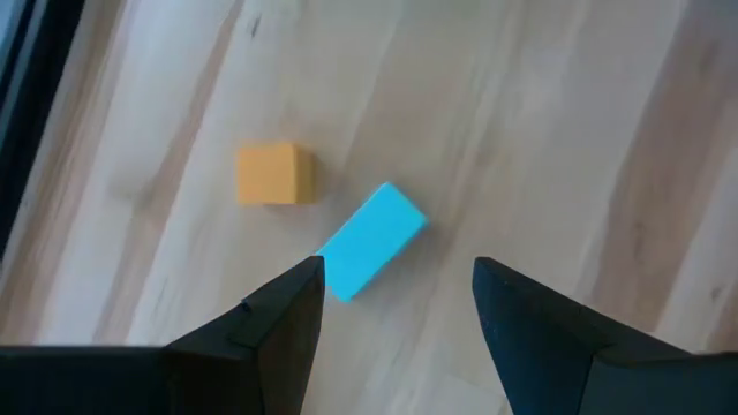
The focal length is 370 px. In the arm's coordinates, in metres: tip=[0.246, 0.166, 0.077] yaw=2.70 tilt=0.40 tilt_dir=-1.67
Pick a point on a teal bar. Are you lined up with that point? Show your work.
Teal bar: at (369, 240)
Going straight down, the gripper lands at: (415, 251)
Error right in the picture ~ -0.022 m
Error up in the picture ~ 0.007 m
Picture right, in the arm's axes = (cos(yaw), sin(yaw)) = (cos(2.70), sin(2.70)) = (-0.904, 0.427)
Picture up, in the arm's axes = (-sin(yaw), cos(yaw)) = (-0.427, -0.904)
Move = error right * picture right + error up * picture up = -0.022 * (-0.904, 0.427) + 0.007 * (-0.427, -0.904) = (0.017, -0.016) m
Target = tip + move = (0.246, 0.166) + (0.017, -0.016) = (0.263, 0.150) m
Distance to move = sqrt(0.017**2 + (-0.016)**2) = 0.023 m
Lined up (within 0.02 m)? 0.023 >= 0.02, so no
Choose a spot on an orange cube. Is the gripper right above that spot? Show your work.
Orange cube: at (273, 173)
Going straight down, the gripper lands at: (415, 251)
Error right in the picture ~ -0.066 m
Error up in the picture ~ 0.039 m
Picture right, in the arm's axes = (cos(yaw), sin(yaw)) = (cos(2.70), sin(2.70)) = (-0.904, 0.427)
Picture up, in the arm's axes = (-sin(yaw), cos(yaw)) = (-0.427, -0.904)
Move = error right * picture right + error up * picture up = -0.066 * (-0.904, 0.427) + 0.039 * (-0.427, -0.904) = (0.043, -0.063) m
Target = tip + move = (0.246, 0.166) + (0.043, -0.063) = (0.289, 0.103) m
Distance to move = sqrt(0.043**2 + (-0.063)**2) = 0.076 m
Lined up (within 0.02 m)? 0.076 >= 0.02, so no
